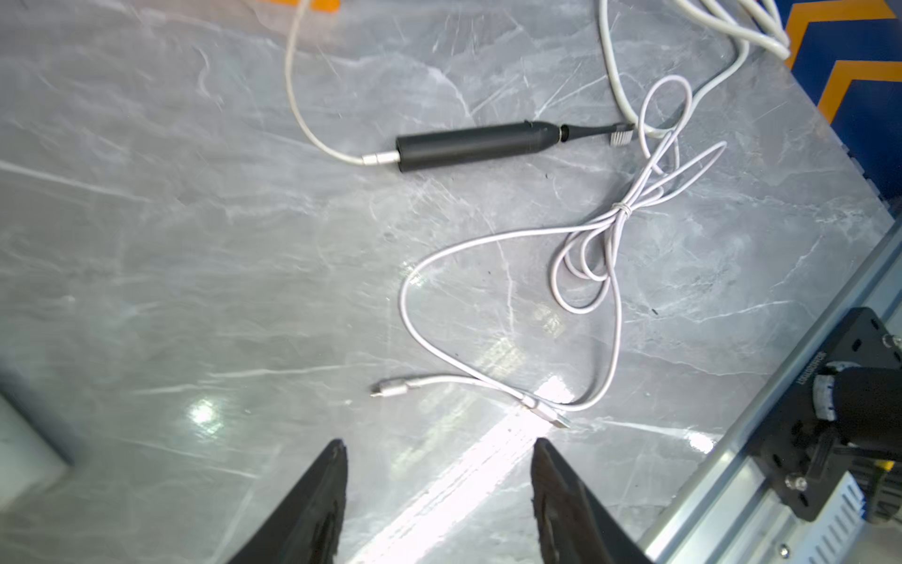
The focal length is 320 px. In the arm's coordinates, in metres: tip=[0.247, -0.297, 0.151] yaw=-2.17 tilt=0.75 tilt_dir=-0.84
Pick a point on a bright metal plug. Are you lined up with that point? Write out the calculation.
Bright metal plug: at (390, 390)
Going straight down, the gripper lands at: (400, 404)
Error right in the picture ~ -0.008 m
Error up in the picture ~ 0.009 m
Picture right, in the arm's axes = (cos(yaw), sin(yaw)) = (cos(-2.17), sin(-2.17)) = (-0.564, -0.826)
Picture up, in the arm's axes = (-sin(yaw), cos(yaw)) = (0.826, -0.564)
Move = error right * picture right + error up * picture up = -0.008 * (-0.564, -0.826) + 0.009 * (0.826, -0.564) = (0.012, 0.002) m
Goal = tip + move = (0.247, -0.297) + (0.012, 0.002) = (0.259, -0.295) m
Distance to move = sqrt(0.012**2 + 0.002**2) = 0.012 m
Lined up (within 0.02 m)? 0.012 < 0.02, so yes
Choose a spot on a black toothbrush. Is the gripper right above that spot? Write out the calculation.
Black toothbrush: at (469, 144)
Going straight down, the gripper lands at: (400, 404)
Error right in the picture ~ 0.044 m
Error up in the picture ~ 0.178 m
Picture right, in the arm's axes = (cos(yaw), sin(yaw)) = (cos(-2.17), sin(-2.17)) = (-0.564, -0.826)
Picture up, in the arm's axes = (-sin(yaw), cos(yaw)) = (0.826, -0.564)
Move = error right * picture right + error up * picture up = 0.044 * (-0.564, -0.826) + 0.178 * (0.826, -0.564) = (0.122, -0.137) m
Goal = tip + move = (0.247, -0.297) + (0.122, -0.137) = (0.369, -0.434) m
Distance to move = sqrt(0.122**2 + (-0.137)**2) = 0.183 m
Lined up (within 0.02 m)? 0.183 >= 0.02, so no
